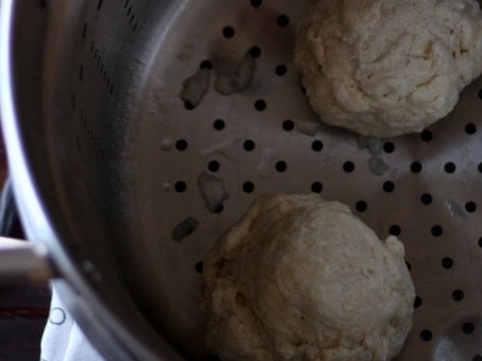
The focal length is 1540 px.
From the lens, the raw dough ball at pixel [306, 296] is about five hundred eighty-four millimetres away.
